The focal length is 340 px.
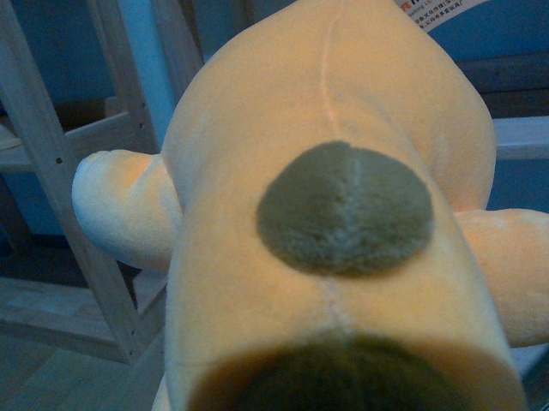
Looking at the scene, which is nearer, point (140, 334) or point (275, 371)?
point (275, 371)

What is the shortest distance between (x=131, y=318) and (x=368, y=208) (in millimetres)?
795

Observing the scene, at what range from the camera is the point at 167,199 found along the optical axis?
106mm

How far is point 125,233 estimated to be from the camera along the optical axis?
0.111 m

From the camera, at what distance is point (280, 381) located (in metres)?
0.063

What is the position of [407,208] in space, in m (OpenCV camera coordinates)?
(0.029, 0.000, 0.075)

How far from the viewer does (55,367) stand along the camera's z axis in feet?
2.508

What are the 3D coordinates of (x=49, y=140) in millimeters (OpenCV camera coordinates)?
(-376, -114, 564)

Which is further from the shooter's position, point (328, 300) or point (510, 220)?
point (510, 220)

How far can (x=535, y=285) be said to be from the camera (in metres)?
0.087

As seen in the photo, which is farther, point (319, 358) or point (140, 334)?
point (140, 334)

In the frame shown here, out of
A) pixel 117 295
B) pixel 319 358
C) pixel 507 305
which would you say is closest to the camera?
pixel 319 358

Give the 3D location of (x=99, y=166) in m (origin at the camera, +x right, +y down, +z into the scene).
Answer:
(-0.061, -0.015, 0.118)

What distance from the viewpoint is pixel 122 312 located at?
729 millimetres

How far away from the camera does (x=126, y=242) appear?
0.112m

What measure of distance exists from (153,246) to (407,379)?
0.268 ft

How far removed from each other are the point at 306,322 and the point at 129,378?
801 millimetres

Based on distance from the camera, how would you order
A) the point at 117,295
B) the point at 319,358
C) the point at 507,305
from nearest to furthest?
the point at 319,358 → the point at 507,305 → the point at 117,295

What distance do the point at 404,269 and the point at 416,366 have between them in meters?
0.019

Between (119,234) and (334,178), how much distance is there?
0.076 meters

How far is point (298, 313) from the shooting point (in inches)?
2.59

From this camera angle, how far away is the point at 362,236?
0.068m

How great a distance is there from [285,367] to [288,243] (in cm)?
2.4
